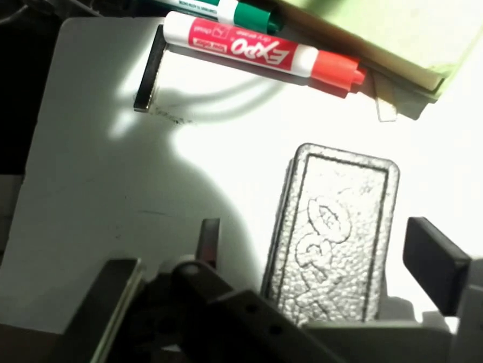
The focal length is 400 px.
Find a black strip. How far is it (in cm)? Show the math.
Pixel: (150, 70)
Edges: (140, 111), (163, 26)
Size in the image = √((163 - 140)² + (111 - 26)²) = 88 px
Physical size ≈ 5.3 cm
Depth = focal length · physical size / size in the image = 400 · 5.3 / 88 = 24.1 cm
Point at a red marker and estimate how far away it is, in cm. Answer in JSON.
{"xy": [252, 45], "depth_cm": 21.8}
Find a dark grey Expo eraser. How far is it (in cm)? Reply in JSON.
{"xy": [338, 233], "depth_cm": 20.5}
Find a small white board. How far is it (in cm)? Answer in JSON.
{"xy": [89, 189], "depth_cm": 23.3}
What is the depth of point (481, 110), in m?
0.21
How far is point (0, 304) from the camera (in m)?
0.22
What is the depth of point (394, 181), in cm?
20.3
